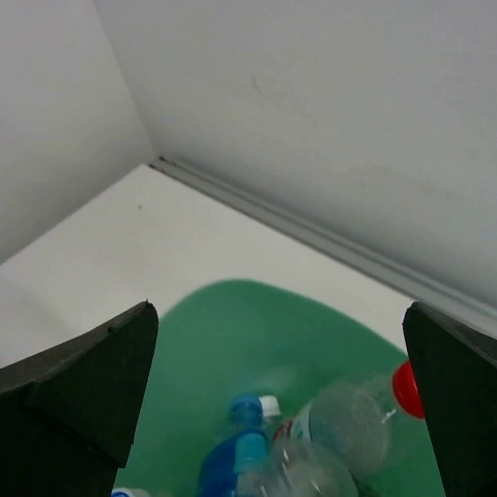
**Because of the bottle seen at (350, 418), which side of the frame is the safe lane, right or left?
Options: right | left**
left

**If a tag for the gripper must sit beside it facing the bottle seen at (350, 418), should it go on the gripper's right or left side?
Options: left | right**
right

